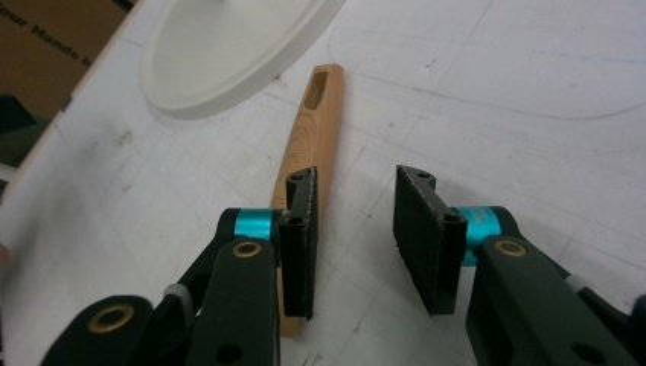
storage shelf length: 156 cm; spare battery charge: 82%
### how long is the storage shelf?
the storage shelf is 156 cm long.

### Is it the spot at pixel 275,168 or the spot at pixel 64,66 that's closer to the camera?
The spot at pixel 275,168.

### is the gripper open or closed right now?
the gripper is open, with a clear gap between its two jaws.

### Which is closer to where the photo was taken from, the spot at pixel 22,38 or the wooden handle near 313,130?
The wooden handle near 313,130, it seems.

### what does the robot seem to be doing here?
it looks like it's lining up to grab the wooden utensil on the table.

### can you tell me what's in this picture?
a black gripper with teal bits reaches over a marked-up white surface, with a wooden handle-like piece by its left jaw, part of a round white dish at the top and some brown cardboard in the corner.

